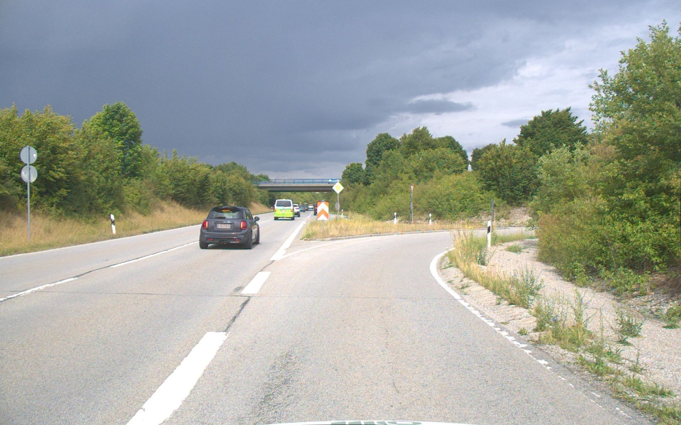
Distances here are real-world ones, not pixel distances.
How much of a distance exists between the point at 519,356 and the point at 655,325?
3996mm

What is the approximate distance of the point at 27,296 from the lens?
29.9ft

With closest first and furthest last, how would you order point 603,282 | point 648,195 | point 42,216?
1. point 603,282
2. point 648,195
3. point 42,216

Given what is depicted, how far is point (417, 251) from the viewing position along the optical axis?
18.8 meters

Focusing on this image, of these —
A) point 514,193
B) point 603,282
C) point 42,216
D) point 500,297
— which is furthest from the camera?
point 514,193

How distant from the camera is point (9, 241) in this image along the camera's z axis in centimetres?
2025

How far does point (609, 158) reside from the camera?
1363cm

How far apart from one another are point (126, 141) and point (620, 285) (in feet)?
133

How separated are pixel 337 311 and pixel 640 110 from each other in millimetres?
8944

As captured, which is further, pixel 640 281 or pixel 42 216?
pixel 42 216

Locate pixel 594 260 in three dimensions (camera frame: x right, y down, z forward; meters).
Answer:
(5.58, 1.10, 12.84)

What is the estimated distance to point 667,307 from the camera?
9.82m

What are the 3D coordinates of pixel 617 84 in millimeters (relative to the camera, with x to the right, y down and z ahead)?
(6639, -2914, 14015)

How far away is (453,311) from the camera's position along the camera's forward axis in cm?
818

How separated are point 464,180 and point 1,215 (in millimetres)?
36626

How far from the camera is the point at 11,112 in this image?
28.3m

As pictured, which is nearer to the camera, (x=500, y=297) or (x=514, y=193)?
(x=500, y=297)

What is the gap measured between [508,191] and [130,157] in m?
30.6

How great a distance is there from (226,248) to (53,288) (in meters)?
9.47

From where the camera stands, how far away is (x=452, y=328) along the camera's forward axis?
7.10 meters

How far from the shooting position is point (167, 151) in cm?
5978

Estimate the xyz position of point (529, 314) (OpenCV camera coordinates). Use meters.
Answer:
(2.50, 1.37, 7.79)

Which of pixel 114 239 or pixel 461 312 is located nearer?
pixel 461 312
